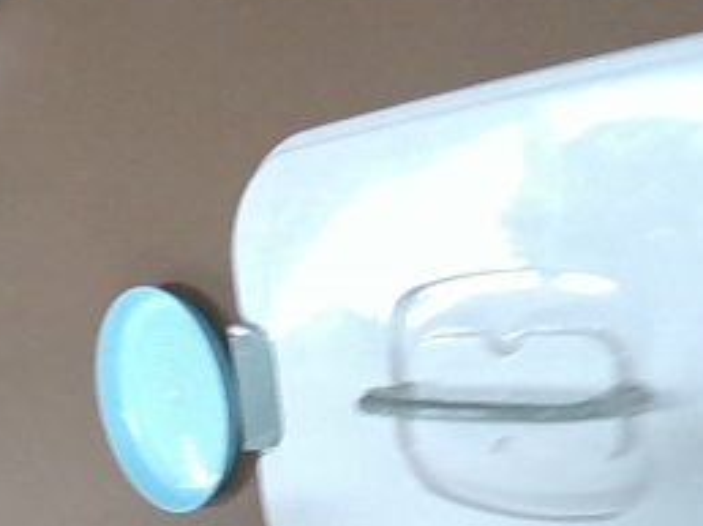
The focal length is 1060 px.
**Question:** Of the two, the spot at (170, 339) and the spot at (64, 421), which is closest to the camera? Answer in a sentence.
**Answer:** The spot at (170, 339) is closer.

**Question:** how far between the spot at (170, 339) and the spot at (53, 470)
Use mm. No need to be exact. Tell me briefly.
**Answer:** Approximately 284 mm.

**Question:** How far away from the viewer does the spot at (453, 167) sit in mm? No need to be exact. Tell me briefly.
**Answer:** About 423 mm from the camera.

